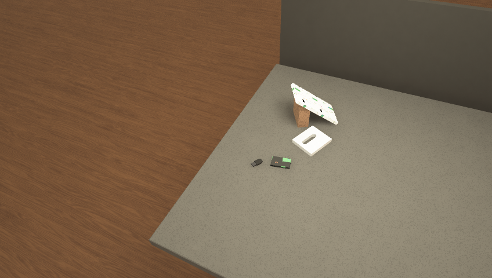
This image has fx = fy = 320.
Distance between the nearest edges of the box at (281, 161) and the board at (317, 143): 2 inches
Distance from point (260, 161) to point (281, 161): 2 inches
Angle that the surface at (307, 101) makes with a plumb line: 52°
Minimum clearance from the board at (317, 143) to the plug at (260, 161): 5 inches
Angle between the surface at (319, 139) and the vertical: 90°
